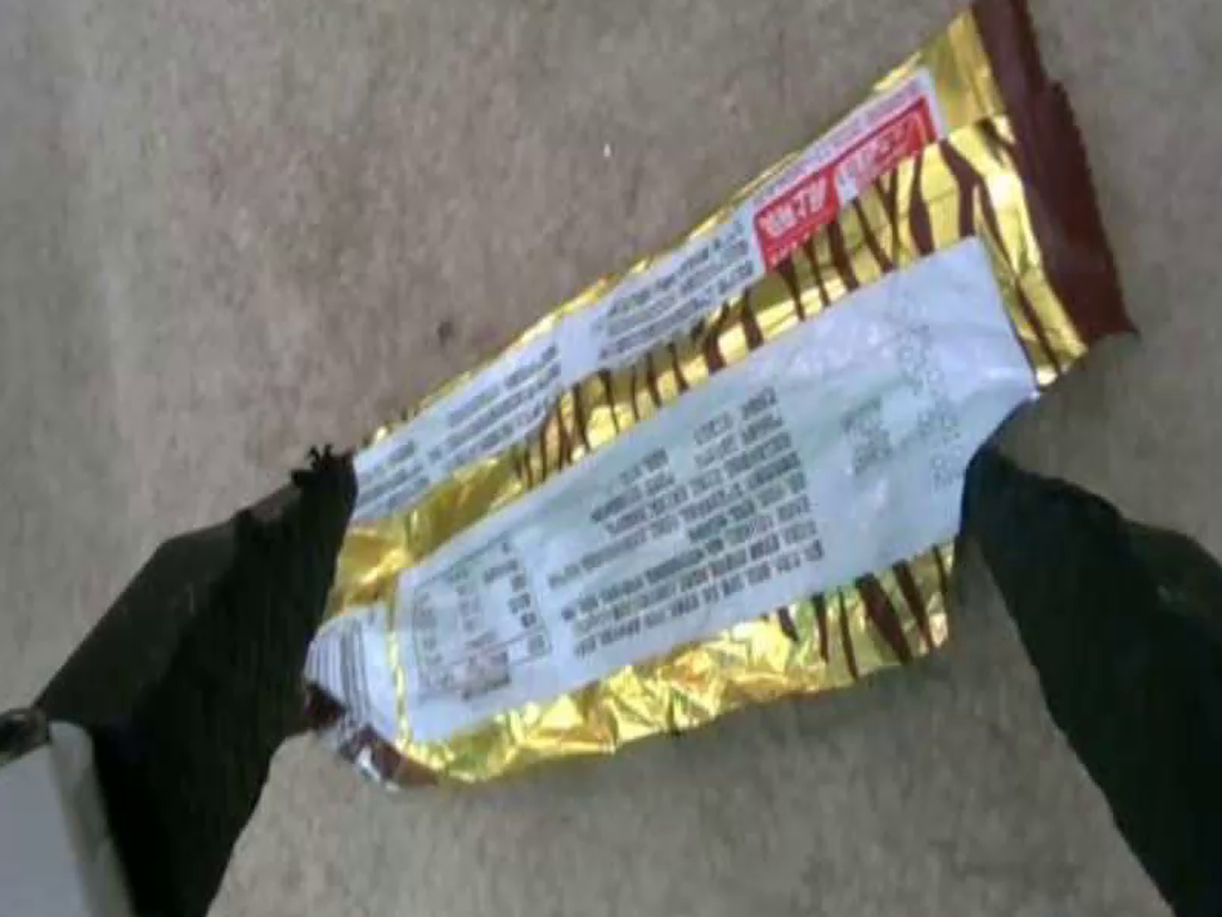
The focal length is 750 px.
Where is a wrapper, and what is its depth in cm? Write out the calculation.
Position in the image: (713, 529)
Endpoints: (365, 768), (1101, 228)
Span in pixels = sqrt((1101 - 365)^2 + (768 - 228)^2) = 913 px
True span: about 17.8 cm
Depth = focal length * true span / span in pixels = 750 * 17.8 / 913 = 14.6 cm
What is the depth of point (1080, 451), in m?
0.13
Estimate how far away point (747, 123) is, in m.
0.16
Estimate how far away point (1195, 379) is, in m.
0.12
